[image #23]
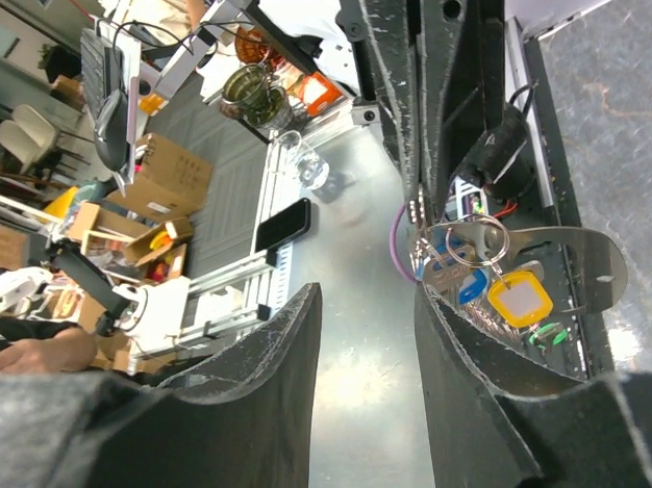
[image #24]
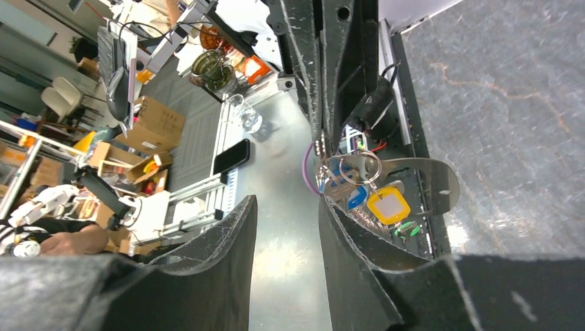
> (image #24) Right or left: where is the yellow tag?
right
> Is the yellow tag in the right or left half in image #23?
right
